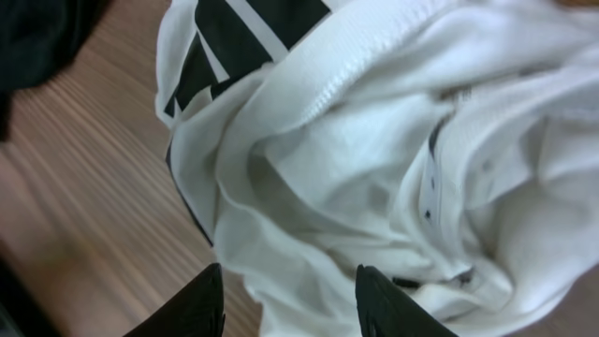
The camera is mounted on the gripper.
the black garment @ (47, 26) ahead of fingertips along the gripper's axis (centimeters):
21
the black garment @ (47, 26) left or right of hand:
left
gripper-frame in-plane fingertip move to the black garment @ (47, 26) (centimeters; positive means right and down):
-22, -7
